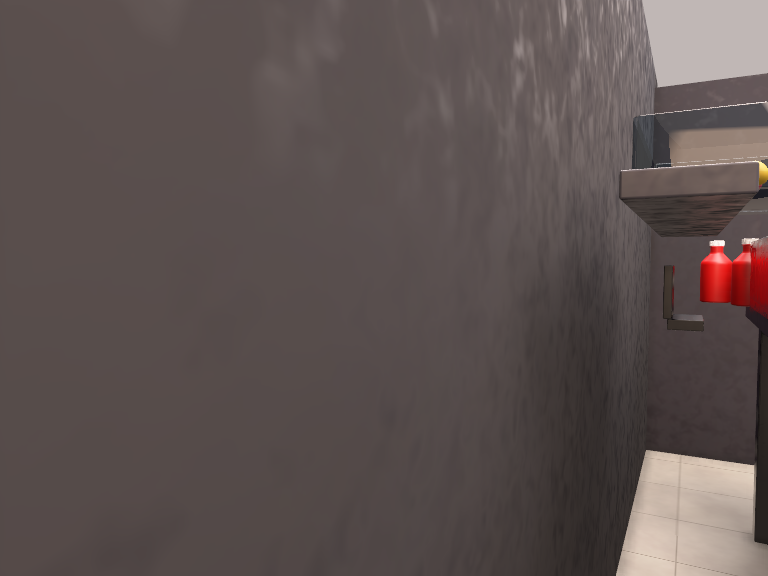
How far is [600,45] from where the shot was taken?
111.9 cm

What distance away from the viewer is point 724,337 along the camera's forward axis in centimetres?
254.0

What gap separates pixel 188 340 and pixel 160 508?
61 mm

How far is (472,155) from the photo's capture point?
486 mm

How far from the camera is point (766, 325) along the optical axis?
136.6cm

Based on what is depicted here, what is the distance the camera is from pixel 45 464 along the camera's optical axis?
0.551 feet

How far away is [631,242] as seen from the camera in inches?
70.78

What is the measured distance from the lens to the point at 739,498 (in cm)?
215.1

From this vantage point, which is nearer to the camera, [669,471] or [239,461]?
[239,461]

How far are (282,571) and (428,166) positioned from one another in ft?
0.891

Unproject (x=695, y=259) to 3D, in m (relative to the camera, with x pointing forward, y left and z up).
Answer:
(2.583, -1.414, 0.129)

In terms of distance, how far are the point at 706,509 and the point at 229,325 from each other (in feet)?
7.648

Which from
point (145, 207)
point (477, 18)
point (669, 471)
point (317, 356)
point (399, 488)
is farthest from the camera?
point (669, 471)

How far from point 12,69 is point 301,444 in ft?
0.637

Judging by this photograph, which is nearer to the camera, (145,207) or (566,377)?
(145,207)

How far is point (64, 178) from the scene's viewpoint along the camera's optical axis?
17.1cm

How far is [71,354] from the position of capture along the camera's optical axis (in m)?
0.174

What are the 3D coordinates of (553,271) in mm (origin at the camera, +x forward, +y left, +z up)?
(784, -234, 23)

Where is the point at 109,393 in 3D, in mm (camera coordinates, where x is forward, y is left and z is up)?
(186, 90, -34)

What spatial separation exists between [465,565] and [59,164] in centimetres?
46.0

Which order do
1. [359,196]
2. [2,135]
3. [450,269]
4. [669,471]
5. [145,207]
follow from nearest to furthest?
1. [2,135]
2. [145,207]
3. [359,196]
4. [450,269]
5. [669,471]

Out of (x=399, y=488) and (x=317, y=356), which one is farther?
(x=399, y=488)

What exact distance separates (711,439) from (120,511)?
2.925m
